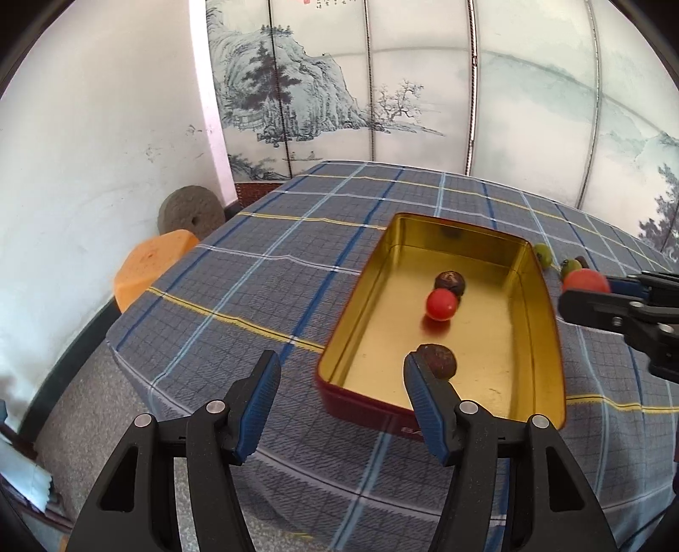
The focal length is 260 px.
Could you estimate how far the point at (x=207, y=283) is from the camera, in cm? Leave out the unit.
30.4
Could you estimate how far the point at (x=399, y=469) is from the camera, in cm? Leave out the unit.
14.1
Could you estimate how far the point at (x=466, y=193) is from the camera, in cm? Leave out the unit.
47.4
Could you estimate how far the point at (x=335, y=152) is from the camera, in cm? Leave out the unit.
119.9
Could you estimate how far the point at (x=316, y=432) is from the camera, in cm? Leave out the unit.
16.5
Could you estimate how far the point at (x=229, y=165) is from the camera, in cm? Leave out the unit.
148.7
